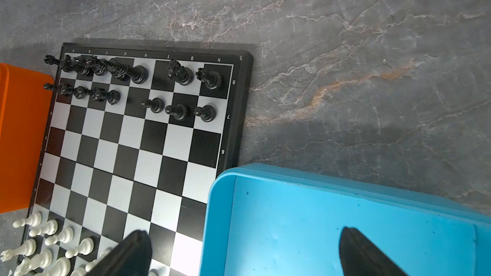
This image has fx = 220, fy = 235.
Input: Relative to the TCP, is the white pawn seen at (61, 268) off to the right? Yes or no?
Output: no
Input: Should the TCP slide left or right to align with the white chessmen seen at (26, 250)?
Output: left
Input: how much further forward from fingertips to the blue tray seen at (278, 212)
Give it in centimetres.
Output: 8.0
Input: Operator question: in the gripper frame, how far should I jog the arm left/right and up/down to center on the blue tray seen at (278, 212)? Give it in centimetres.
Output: 3.3 right, 7.8 down
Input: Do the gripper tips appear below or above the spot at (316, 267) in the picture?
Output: above
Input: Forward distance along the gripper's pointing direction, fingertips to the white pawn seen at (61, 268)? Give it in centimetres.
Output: 9.2
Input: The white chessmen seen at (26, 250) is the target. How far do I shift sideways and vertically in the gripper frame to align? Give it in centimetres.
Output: 26.7 left, 17.9 down
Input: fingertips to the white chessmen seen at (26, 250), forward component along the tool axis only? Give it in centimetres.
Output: 11.6
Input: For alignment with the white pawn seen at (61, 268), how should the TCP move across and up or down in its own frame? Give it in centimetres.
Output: 20.4 left, 17.4 down
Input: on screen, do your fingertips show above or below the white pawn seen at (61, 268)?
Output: above
